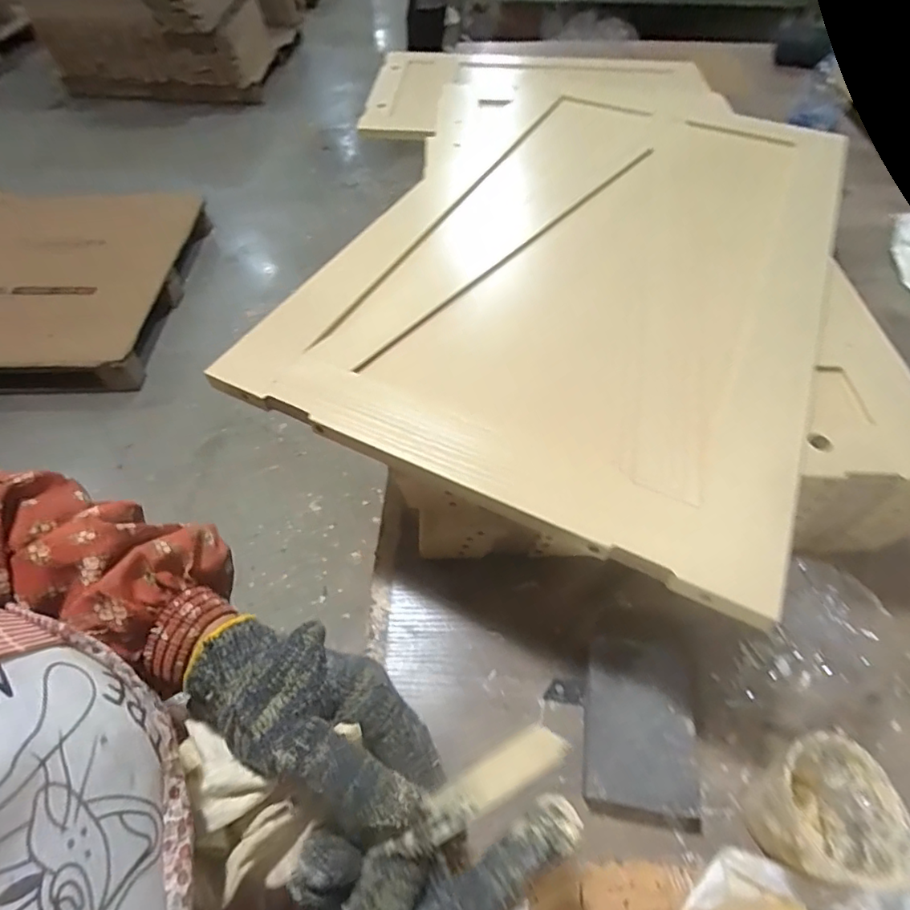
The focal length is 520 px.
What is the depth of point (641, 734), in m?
0.34
